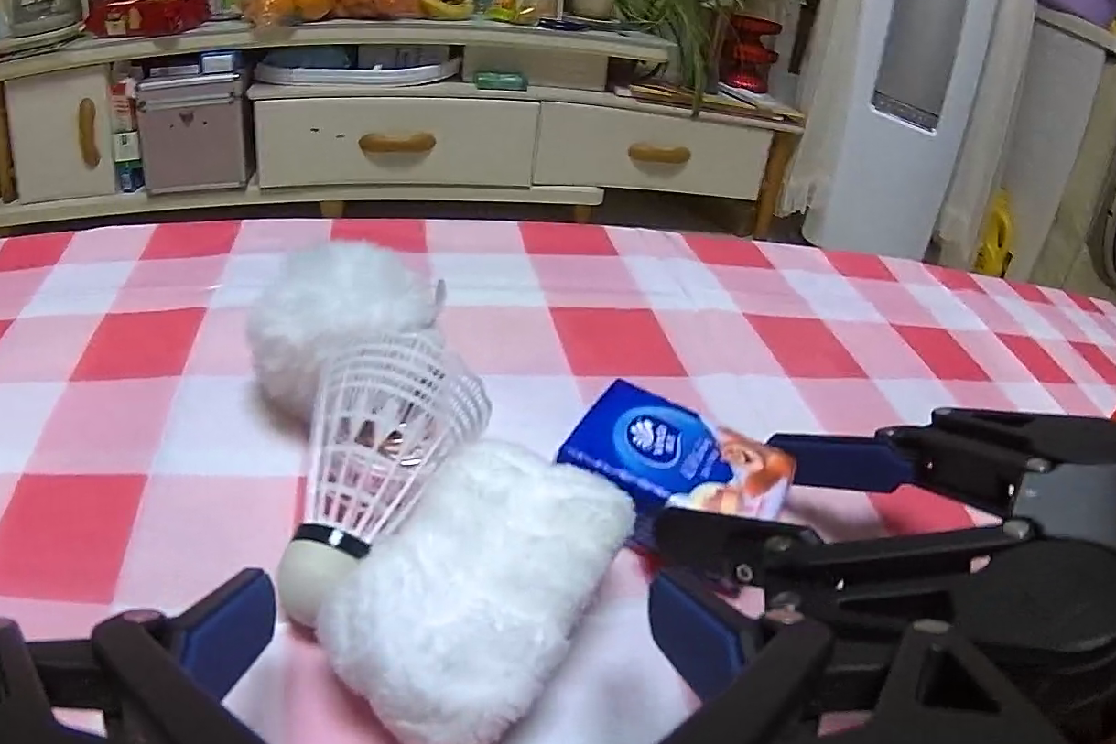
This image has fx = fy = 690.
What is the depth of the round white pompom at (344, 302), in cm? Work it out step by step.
Physical size ≈ 6.1 cm
Opposite edges: (255, 372), (400, 260)
Size in pixels = √((400 - 255)² + (372 - 260)²) = 183 px
Depth = focal length × physical size / size in pixels = 690 × 6.1 / 183 = 23.0 cm
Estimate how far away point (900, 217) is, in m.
1.152
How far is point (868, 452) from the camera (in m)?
0.177
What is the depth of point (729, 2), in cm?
106.4
